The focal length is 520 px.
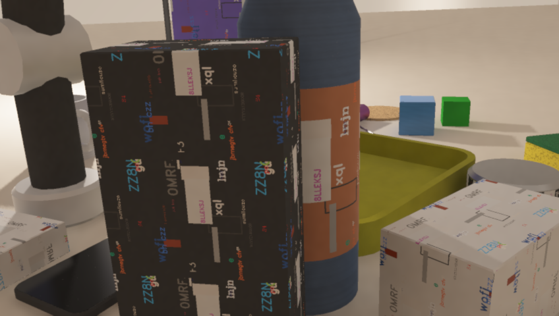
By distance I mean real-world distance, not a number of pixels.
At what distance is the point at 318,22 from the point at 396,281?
155 mm

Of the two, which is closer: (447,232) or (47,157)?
(447,232)

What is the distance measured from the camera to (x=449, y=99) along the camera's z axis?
2.599ft

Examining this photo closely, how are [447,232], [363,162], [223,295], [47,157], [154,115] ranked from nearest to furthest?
[154,115] → [223,295] → [447,232] → [47,157] → [363,162]

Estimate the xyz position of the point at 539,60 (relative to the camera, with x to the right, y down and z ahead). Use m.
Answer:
(0.715, -0.268, 1.420)

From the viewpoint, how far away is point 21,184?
1.649 feet

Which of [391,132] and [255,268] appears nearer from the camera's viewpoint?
[255,268]

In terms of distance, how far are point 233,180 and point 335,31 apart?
106 millimetres

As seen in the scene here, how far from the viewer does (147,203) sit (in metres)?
0.258

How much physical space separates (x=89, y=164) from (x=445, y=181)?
1.457 feet

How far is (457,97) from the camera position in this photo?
0.799 metres

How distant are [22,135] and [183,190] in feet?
0.973

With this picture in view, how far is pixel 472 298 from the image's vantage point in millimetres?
264

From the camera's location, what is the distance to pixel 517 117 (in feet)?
2.704

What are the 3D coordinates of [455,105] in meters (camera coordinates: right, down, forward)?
(0.265, -0.080, 0.775)

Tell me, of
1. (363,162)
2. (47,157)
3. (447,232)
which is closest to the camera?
(447,232)

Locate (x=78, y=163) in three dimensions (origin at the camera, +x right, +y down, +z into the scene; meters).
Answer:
(-0.194, 0.005, 0.498)

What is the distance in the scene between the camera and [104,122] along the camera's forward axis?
0.816 ft

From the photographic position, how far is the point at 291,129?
260mm

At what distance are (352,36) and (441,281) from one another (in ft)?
0.477

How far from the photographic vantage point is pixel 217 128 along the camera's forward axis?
0.787 ft

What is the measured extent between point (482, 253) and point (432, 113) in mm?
486

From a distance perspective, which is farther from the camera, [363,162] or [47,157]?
[363,162]
